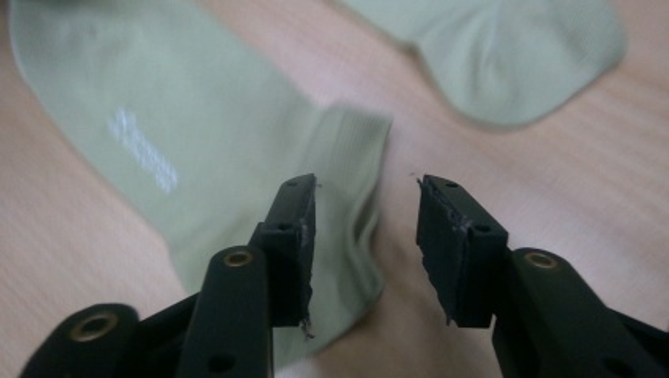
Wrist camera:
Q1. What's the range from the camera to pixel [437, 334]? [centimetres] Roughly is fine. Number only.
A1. 11

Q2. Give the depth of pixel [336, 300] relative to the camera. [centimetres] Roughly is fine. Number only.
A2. 10

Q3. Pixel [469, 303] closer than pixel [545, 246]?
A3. yes

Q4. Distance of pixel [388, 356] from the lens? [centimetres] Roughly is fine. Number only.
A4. 11

